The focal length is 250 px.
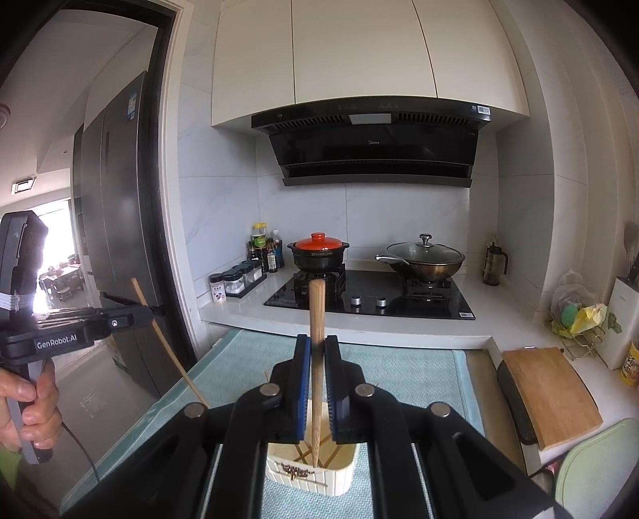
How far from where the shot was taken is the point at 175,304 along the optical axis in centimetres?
83.3

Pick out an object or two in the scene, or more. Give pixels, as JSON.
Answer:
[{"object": "wooden cutting board", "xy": [551, 391]}, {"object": "lighter wooden chopstick", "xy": [318, 315]}]

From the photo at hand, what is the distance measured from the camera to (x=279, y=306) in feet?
2.902

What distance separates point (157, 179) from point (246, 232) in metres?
0.575

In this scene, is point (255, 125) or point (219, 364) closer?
point (219, 364)

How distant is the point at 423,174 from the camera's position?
94.2 cm

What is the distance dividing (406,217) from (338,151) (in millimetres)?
453

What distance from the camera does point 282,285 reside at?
1.084 metres

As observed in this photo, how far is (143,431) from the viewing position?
0.387 m

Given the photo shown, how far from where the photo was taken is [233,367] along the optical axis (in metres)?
0.653

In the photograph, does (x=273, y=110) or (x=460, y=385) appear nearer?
(x=460, y=385)

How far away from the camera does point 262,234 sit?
4.077ft

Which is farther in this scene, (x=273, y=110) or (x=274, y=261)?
(x=274, y=261)

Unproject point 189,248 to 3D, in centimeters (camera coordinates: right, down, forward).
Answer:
(-46.8, -10.4, 82.7)

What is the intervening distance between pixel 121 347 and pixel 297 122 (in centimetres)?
175.0

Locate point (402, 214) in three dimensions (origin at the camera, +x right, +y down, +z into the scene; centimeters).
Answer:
(42.2, -29.8, 111.3)

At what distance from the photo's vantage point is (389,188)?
1.090m

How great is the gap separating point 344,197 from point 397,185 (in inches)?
10.67
